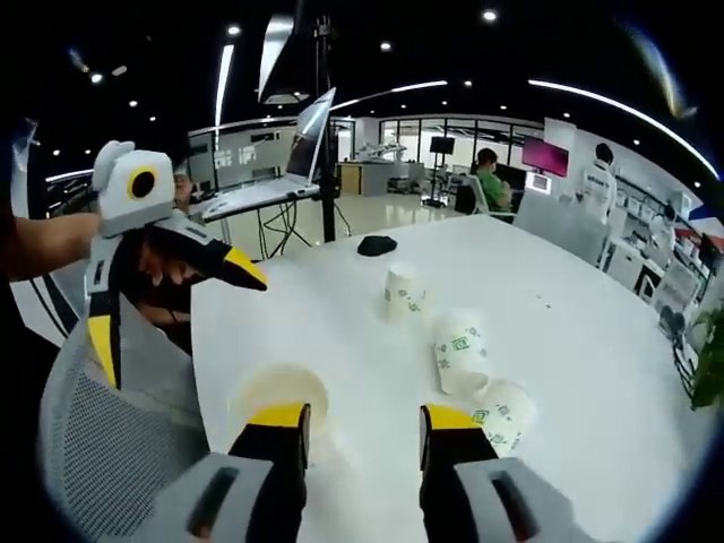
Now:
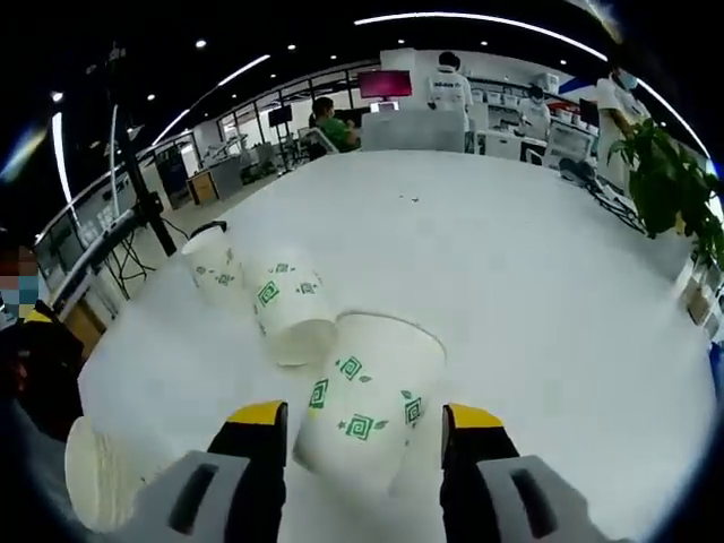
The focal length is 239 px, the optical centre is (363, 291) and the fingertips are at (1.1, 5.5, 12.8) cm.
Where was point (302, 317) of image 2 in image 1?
[477, 369]
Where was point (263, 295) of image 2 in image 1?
[456, 343]
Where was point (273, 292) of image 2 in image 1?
[464, 345]
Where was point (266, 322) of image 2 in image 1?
[451, 360]
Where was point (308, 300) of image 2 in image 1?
[483, 361]
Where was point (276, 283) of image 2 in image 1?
[468, 340]
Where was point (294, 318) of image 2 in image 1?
[473, 368]
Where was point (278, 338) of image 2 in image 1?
[454, 374]
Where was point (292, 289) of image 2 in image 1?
[476, 349]
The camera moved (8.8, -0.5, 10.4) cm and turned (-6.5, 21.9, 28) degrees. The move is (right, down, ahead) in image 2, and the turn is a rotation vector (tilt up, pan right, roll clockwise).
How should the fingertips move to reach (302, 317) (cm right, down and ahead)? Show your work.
Same point in image 1: (477, 369)
Lens distortion: too large to triangulate
Depth ~ 15.2 cm
Right of the camera = (x - centre x) * depth / focal length = (302 - 363) * 15.2 / 239 = -3.9 cm
Down from the camera = (y - centre y) * depth / focal length = (317 - 291) * 15.2 / 239 = 1.7 cm
Offset = (right, down, depth) - fingertips = (-3.9, 1.7, 15.2) - (1.1, 5.5, 12.8) = (-5.0, -3.8, 2.4) cm
Between the fingers? no
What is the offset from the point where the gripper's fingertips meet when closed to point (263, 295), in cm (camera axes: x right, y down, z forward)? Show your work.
Same point in image 1: (456, 343)
Lens distortion: too large to triangulate
Depth ~ 16.4 cm
Right of the camera ~ -7.4 cm
Down from the camera ~ 0.3 cm
Offset = (right, down, depth) - fingertips = (-7.4, 0.3, 16.4) - (1.1, 5.5, 12.8) = (-8.5, -5.2, 3.6) cm
Between the fingers? no
